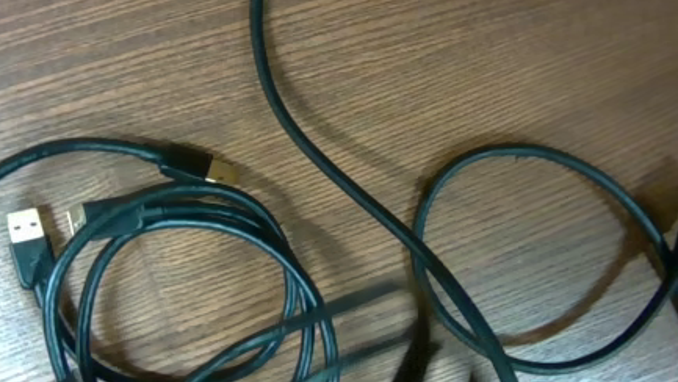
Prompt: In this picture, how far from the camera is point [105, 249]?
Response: 19.3 centimetres

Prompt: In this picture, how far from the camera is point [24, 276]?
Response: 19.6 centimetres

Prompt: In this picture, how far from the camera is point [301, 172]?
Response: 22.6 centimetres

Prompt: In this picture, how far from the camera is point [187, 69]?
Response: 21.8 centimetres

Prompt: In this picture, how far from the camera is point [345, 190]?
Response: 22.6 centimetres

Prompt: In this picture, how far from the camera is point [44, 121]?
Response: 20.7 centimetres

